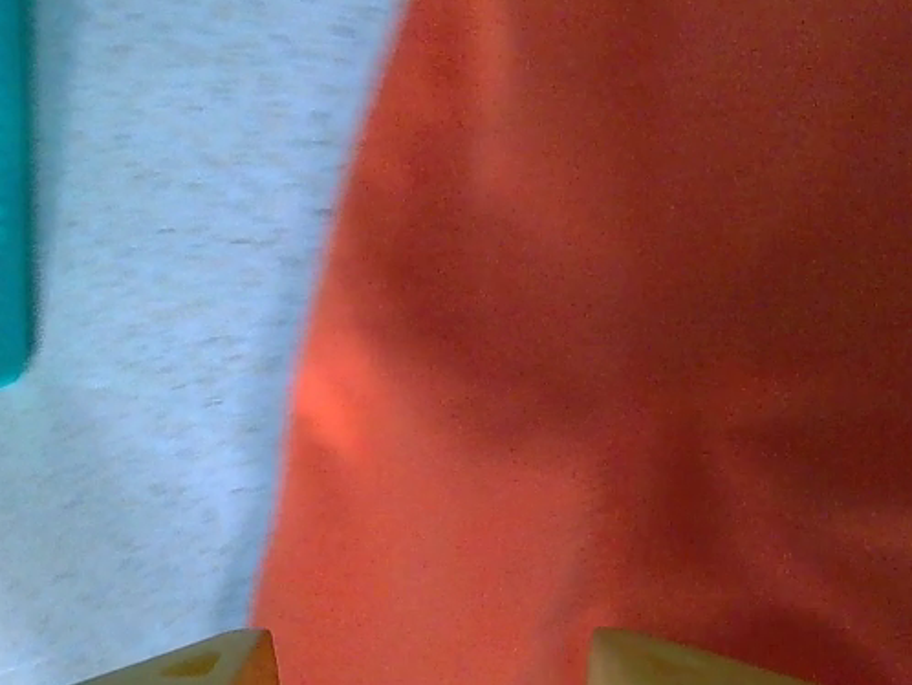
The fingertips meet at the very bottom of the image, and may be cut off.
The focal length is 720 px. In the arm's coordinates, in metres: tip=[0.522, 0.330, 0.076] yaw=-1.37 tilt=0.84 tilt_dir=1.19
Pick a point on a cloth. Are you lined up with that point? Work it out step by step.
Cloth: at (651, 363)
Where the gripper would land if lowered vertically: (640, 572)
Gap right in the image ~ 0.002 m
Gap up in the image ~ 0.038 m
Image right, in the arm's axes = (cos(yaw), sin(yaw)) = (cos(-1.37), sin(-1.37)) = (0.199, -0.980)
Image up, in the arm's axes = (-sin(yaw), cos(yaw)) = (0.980, 0.199)
Move = gap right * image right + gap up * image up = 0.002 * (0.199, -0.980) + 0.038 * (0.980, 0.199) = (0.038, 0.006) m
Goal = tip + move = (0.522, 0.330) + (0.038, 0.006) = (0.560, 0.336) m
Distance to move = sqrt(0.038**2 + 0.006**2) = 0.038 m
Lined up (within 0.02 m)? 0.038 >= 0.02, so no
